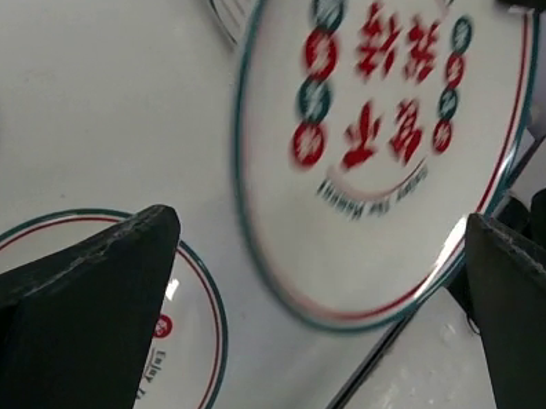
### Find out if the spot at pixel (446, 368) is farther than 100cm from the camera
no

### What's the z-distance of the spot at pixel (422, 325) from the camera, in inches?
21.8in

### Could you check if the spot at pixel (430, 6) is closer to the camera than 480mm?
yes

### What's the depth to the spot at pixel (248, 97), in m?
0.168m

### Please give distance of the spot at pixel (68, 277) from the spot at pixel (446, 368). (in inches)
20.4in

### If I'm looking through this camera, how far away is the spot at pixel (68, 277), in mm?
100mm

